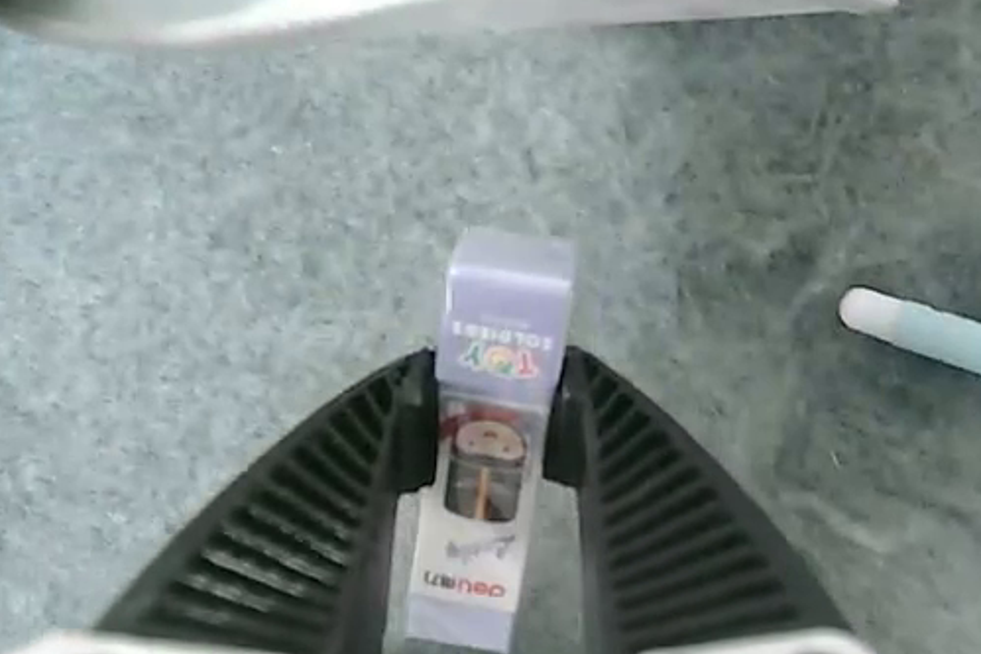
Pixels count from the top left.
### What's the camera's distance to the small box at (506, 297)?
0.121 metres

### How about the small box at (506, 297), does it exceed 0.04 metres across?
No

